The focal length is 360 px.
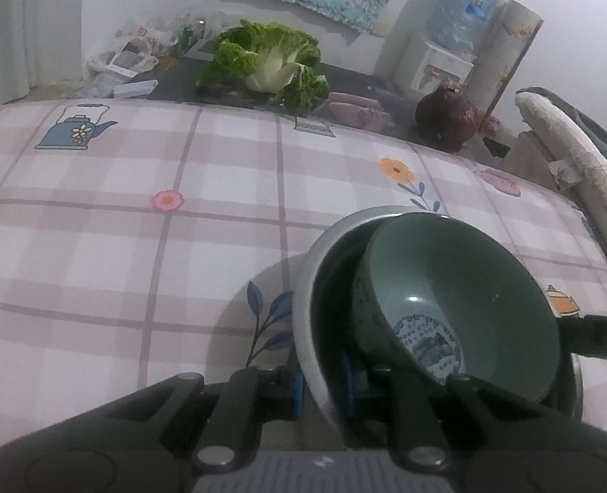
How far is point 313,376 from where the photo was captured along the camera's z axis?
114 mm

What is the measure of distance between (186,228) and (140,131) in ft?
0.377

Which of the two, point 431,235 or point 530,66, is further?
point 530,66

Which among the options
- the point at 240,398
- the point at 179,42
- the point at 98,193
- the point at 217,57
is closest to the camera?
the point at 240,398

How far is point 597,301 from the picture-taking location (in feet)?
0.922

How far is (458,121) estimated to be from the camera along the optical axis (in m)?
0.448

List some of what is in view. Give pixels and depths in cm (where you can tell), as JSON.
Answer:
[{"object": "green bowl", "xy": [458, 296], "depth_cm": 19.2}, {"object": "dark red onion", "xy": [449, 121], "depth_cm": 45.1}, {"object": "leafy green cabbage", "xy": [267, 61], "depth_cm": 40.6}, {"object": "checked tablecloth", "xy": [104, 229], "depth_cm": 19.2}, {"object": "water dispenser", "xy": [444, 37]}, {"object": "larger grey dish", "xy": [307, 305], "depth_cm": 13.1}]

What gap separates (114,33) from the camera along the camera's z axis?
126.5cm

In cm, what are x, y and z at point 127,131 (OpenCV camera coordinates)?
(-14.3, -9.5, 25.6)

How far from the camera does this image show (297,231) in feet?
0.754

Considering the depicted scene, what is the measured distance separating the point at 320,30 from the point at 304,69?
147.5 cm

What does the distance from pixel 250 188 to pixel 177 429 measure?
0.196 m

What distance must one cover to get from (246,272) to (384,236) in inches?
3.12

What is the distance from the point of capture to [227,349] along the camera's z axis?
16.6cm

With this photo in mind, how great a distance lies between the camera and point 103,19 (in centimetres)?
112.5

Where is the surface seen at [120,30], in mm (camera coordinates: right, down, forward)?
(-872, -1030, 1303)

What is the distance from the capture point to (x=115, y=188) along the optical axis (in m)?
0.214
